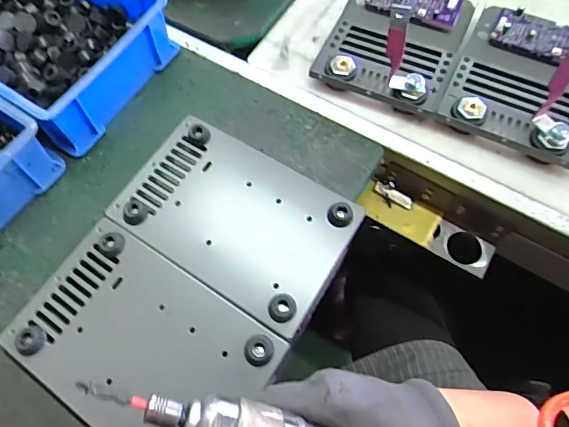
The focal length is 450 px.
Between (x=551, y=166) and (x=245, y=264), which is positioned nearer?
(x=245, y=264)

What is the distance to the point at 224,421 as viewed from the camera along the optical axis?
27.7 centimetres

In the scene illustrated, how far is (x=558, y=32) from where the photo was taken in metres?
0.55

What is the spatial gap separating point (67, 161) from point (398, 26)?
38.9cm

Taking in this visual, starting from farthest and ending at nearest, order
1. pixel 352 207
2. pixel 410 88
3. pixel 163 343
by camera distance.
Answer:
pixel 410 88, pixel 352 207, pixel 163 343

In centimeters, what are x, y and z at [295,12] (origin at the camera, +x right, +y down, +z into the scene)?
(1.5, -27.8, 60.0)

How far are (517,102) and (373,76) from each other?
0.528ft

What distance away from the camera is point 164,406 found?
0.28 m

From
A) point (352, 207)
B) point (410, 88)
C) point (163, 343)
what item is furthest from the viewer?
point (410, 88)

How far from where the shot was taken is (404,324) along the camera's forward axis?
712mm

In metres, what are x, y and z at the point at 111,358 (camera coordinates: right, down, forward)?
(-0.157, 0.131, 0.404)

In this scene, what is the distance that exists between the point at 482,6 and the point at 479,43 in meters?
0.04

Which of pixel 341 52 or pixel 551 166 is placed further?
pixel 341 52

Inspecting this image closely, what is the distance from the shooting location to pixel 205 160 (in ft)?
1.58

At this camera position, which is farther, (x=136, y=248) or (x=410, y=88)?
(x=410, y=88)

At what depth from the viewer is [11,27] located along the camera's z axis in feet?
1.68

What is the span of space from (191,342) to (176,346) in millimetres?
14

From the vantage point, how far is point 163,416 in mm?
277

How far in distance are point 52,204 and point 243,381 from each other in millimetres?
278

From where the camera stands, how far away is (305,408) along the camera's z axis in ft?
1.00

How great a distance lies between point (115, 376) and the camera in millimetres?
399

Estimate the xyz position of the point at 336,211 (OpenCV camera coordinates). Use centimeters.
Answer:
(5.1, -0.3, 44.9)

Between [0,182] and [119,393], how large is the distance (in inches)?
9.17
